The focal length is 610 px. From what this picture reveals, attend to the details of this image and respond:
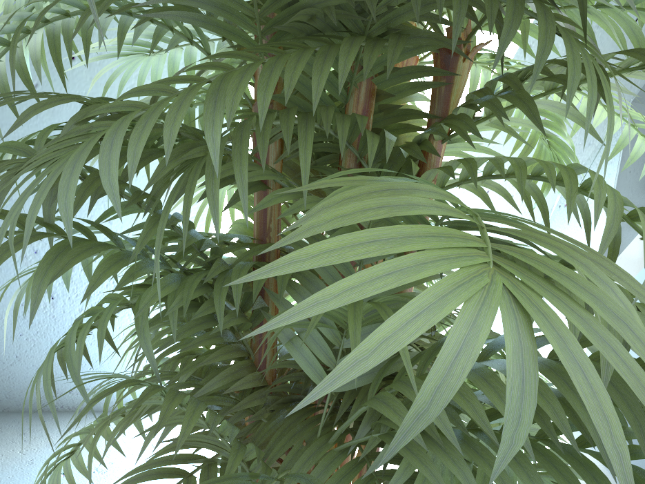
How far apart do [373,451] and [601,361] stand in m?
0.25

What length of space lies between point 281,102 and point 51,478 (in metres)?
0.58

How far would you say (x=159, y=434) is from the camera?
7.53 feet

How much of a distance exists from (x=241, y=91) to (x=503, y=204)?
1711mm

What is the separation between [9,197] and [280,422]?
1.02 ft

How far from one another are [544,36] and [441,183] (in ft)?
0.65

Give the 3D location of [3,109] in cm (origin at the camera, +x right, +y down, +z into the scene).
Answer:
(-75, -31, 144)

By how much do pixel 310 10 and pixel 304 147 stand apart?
121 mm

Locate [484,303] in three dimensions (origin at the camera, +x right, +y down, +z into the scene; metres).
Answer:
(0.05, 0.02, 0.21)

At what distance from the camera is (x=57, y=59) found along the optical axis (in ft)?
2.15

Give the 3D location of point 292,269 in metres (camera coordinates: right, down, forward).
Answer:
(-0.01, 0.01, 0.21)

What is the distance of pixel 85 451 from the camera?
82.5 inches

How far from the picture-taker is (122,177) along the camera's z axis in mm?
516

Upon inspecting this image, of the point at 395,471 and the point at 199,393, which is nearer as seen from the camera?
the point at 395,471

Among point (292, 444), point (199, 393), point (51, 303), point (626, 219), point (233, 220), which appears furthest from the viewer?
point (51, 303)

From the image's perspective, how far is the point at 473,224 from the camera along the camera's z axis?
1.50 feet

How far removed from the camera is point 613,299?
9.2 inches

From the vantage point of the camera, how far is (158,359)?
24.8 inches

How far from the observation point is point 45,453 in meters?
2.05

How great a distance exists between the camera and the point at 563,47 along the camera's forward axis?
1613 mm

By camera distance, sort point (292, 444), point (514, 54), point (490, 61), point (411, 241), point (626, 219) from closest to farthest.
1. point (411, 241)
2. point (626, 219)
3. point (292, 444)
4. point (490, 61)
5. point (514, 54)

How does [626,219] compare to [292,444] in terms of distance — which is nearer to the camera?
[626,219]

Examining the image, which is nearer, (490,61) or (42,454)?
(490,61)
